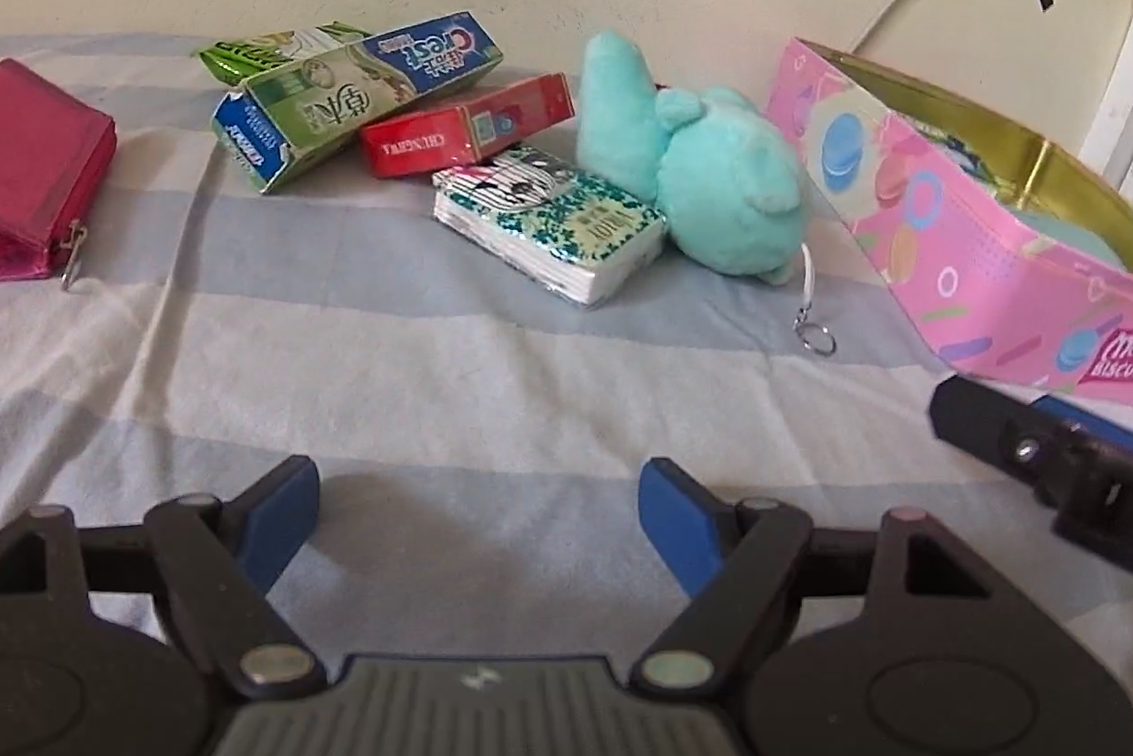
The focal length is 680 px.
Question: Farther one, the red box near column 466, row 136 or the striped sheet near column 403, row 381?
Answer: The red box lies farther out.

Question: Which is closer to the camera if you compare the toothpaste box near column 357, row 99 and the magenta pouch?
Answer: Closer: the magenta pouch

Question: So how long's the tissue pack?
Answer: Probably 7.8 cm.

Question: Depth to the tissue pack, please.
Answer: Somewhere near 23.2 cm.

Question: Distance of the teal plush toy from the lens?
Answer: 22.7 cm, roughly.

